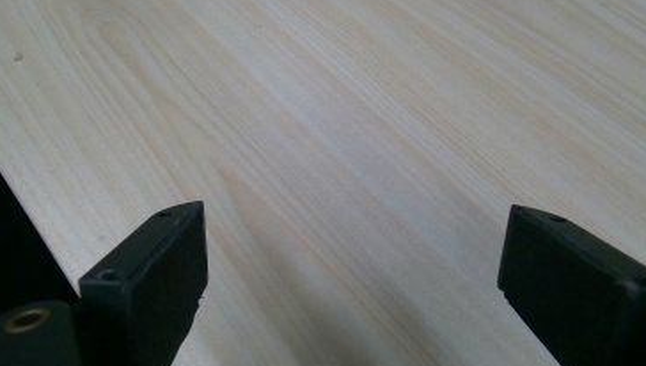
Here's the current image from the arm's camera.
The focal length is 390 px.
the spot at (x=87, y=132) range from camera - 16 centimeters
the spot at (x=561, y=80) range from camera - 18 centimeters
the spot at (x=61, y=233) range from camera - 14 centimeters
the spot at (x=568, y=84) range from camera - 18 centimeters
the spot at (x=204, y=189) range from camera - 15 centimeters
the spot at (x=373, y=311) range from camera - 14 centimeters
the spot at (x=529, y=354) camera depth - 13 centimeters
